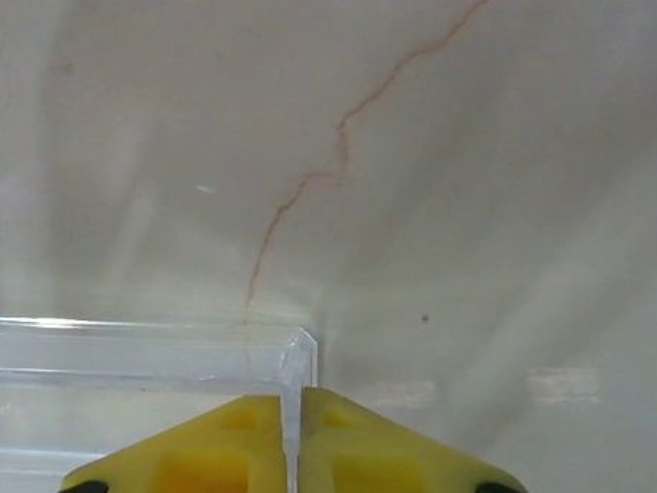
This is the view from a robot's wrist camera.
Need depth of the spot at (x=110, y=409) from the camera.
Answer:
It's roughly 15.5 centimeters from the lens.
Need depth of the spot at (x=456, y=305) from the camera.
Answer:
It's roughly 13.4 centimeters from the lens.
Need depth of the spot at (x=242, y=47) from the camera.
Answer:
It's roughly 12.7 centimeters from the lens.
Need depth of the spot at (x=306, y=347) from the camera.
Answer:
It's roughly 14.3 centimeters from the lens.
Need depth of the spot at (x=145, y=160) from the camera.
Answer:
It's roughly 13.7 centimeters from the lens.
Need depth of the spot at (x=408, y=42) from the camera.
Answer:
It's roughly 12.1 centimeters from the lens.
